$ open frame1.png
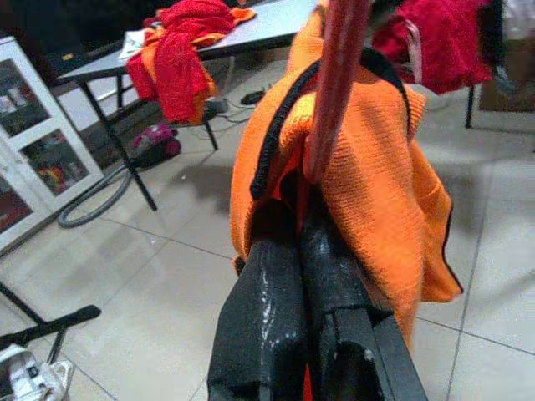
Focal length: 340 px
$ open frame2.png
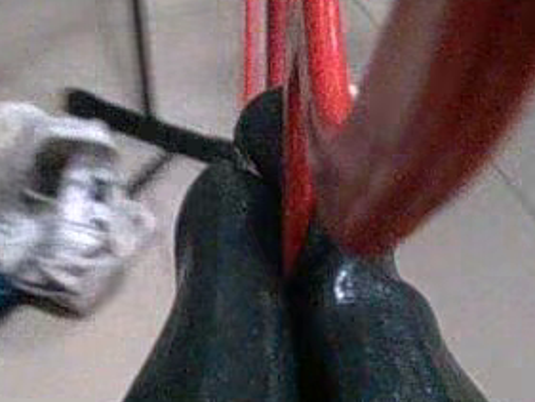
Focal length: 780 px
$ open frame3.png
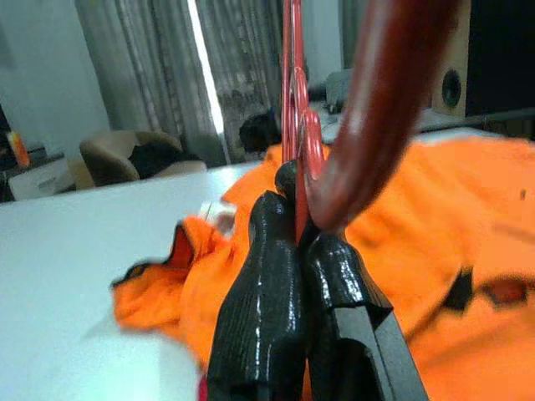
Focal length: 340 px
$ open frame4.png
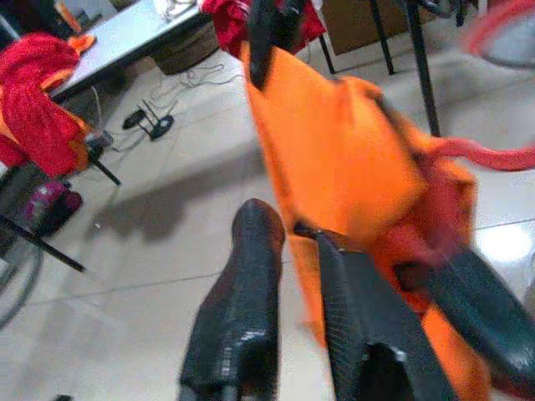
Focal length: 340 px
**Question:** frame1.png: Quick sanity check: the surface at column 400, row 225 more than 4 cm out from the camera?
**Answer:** yes

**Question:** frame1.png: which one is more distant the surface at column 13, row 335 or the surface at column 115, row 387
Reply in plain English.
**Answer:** The surface at column 13, row 335, I'd say.

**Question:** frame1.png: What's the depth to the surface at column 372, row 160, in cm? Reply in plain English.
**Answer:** Estimated at 8.7 cm.

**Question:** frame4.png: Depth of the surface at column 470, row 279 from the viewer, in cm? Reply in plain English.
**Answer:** Roughly 17.3 cm from the viewpoint.

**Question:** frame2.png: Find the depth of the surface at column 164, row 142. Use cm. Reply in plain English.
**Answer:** It's roughly 122.4 cm from the lens.

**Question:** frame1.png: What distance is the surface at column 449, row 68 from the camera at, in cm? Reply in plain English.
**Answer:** About 66.0 cm.

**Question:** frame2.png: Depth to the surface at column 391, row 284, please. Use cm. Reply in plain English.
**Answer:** The camera is 7.3 cm from the surface at column 391, row 284.

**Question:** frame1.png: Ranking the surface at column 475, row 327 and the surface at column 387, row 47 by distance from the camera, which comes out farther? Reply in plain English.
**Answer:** The surface at column 475, row 327.

